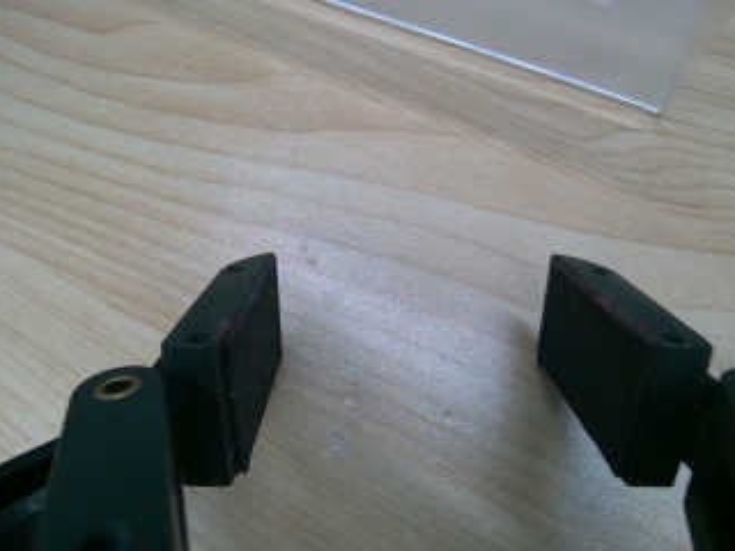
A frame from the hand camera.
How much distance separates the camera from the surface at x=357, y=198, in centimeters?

13.8 centimeters.

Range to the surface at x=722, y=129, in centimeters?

14.8 centimeters.

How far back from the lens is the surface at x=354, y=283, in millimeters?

126 millimeters.

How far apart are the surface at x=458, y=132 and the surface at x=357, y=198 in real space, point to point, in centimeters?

3.9 centimeters.

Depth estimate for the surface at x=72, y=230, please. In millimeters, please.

134 millimeters.

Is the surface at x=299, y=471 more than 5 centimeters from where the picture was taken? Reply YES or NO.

YES.

